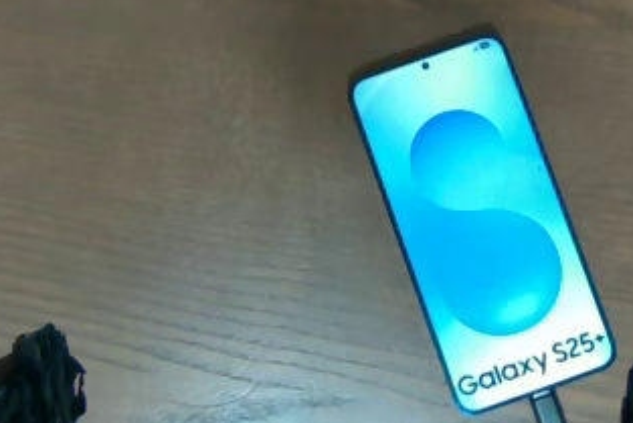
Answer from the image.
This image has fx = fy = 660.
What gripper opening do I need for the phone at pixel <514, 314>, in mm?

It's about 74 mm across.

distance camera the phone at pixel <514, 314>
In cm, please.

Somewhere near 28.6 cm.

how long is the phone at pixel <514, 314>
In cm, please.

It comes to about 15.7 cm.

